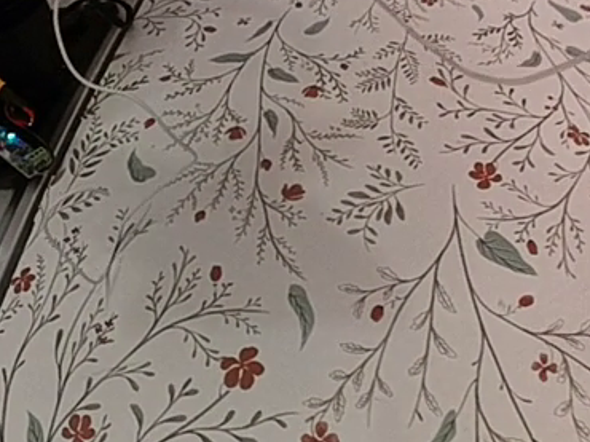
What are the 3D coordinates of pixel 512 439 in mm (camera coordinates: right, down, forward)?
(91, 86, 199)

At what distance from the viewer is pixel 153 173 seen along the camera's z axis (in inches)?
11.75

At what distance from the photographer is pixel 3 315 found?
24.7 cm

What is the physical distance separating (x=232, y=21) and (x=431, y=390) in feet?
0.973

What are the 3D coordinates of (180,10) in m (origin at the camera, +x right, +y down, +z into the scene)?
(-0.086, -0.169, 0.405)

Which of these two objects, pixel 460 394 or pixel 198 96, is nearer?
pixel 460 394

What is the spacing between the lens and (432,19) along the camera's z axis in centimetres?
37.5

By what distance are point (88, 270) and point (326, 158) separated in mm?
139

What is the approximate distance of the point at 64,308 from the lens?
248 millimetres

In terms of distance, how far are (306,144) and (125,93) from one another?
13.3 cm

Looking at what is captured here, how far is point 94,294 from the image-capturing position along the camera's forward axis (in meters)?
0.252

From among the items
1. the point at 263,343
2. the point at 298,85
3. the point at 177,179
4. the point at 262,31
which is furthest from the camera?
the point at 262,31

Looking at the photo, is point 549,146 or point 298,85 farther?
point 298,85

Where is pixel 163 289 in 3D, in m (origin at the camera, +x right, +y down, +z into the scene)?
(-0.062, 0.032, 0.252)

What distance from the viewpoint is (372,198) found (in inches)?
10.92

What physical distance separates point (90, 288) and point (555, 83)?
1.020 feet

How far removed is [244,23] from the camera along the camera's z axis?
385mm

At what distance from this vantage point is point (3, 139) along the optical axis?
0.968ft

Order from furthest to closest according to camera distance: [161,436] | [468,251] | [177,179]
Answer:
1. [177,179]
2. [468,251]
3. [161,436]

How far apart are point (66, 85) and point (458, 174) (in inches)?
10.13

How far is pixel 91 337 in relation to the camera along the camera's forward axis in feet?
0.779

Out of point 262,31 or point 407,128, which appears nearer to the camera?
point 407,128

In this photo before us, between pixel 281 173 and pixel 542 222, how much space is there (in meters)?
0.140
